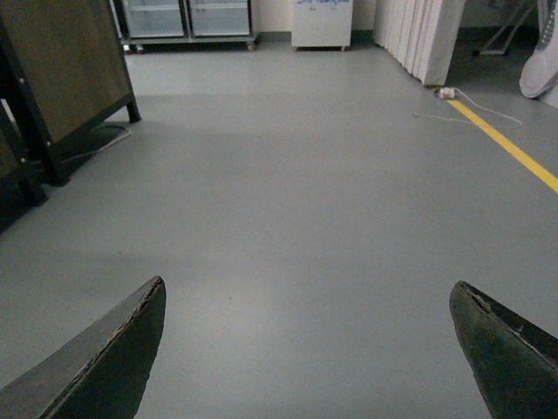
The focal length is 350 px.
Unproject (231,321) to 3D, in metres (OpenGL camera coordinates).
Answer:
(-0.102, -0.230, -0.738)

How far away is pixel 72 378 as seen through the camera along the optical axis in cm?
6.3

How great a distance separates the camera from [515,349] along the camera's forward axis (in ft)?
0.246

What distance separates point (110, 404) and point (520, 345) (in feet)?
0.290

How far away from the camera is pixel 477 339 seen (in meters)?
0.087

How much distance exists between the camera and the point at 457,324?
3.79 inches

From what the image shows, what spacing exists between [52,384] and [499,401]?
95 mm

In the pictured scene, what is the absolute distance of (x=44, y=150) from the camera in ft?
3.766

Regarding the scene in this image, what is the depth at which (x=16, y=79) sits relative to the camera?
40.35 inches

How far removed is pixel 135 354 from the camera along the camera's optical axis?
3.19 inches

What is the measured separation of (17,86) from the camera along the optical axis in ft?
3.397

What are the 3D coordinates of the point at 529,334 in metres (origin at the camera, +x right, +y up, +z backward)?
(0.054, -0.026, -0.075)

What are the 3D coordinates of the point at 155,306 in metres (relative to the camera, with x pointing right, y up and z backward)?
(-0.032, -0.024, -0.090)

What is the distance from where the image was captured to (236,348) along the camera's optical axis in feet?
2.246
